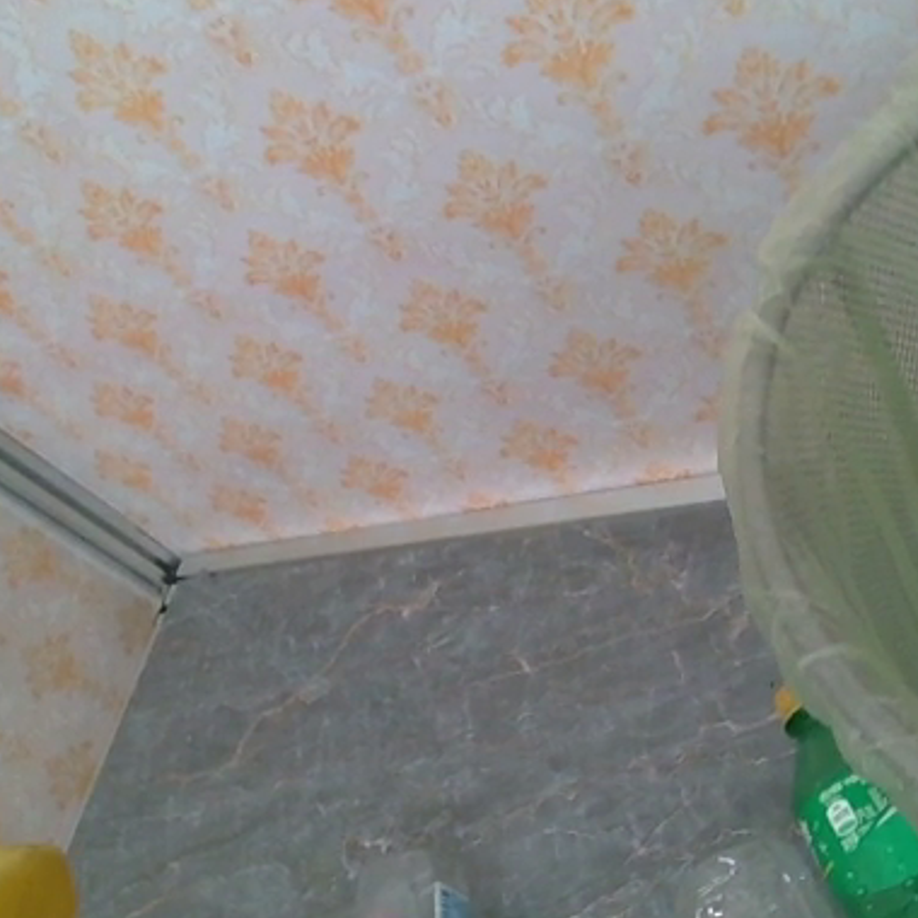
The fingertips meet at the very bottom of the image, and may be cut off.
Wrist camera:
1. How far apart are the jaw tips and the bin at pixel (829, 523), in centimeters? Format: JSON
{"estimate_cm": 19.3}
